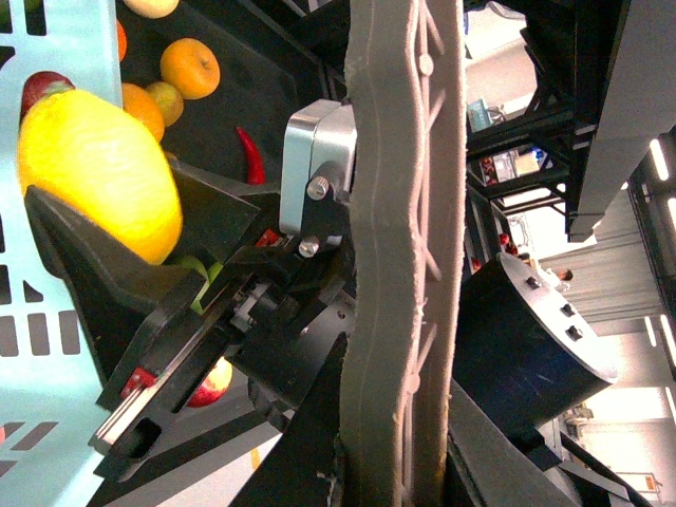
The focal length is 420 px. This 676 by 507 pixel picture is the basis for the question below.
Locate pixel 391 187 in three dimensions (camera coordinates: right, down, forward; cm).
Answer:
(0.8, -1.1, 6.3)

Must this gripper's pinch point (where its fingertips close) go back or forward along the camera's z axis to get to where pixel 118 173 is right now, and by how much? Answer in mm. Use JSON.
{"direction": "forward", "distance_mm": 54}

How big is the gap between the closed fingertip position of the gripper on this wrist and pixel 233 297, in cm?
6.4

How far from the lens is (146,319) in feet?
0.40

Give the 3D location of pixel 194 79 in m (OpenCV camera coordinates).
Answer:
(-0.203, -0.254, 0.598)

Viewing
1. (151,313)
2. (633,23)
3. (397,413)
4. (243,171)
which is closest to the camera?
(397,413)

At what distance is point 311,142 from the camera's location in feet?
0.42

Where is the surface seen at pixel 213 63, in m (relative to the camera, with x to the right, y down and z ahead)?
(-0.185, -0.291, 0.628)

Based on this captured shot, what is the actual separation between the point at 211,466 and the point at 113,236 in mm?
437

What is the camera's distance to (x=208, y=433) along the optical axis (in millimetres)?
535

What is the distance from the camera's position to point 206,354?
142 mm

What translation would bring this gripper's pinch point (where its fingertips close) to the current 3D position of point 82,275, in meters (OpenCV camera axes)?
(-0.091, -0.016, 0.034)

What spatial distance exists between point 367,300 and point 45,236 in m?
0.13

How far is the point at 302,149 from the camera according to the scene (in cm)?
12.9

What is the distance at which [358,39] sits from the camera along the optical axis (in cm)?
6.6

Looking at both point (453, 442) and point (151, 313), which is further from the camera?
point (151, 313)

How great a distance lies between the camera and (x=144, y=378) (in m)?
0.12

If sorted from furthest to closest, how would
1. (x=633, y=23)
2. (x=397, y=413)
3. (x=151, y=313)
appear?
(x=633, y=23) → (x=151, y=313) → (x=397, y=413)

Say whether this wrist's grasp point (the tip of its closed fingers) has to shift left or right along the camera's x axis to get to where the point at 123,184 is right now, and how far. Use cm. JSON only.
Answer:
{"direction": "left", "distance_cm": 8.8}

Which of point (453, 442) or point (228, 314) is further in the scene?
point (228, 314)

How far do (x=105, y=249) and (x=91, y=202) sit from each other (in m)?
0.03

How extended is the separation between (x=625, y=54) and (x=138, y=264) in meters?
0.49

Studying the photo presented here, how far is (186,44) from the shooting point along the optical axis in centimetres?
59.3

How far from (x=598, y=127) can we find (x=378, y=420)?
715 millimetres

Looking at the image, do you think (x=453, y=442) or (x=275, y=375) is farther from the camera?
(x=275, y=375)

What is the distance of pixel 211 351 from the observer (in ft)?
0.47

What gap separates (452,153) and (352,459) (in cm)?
5.0
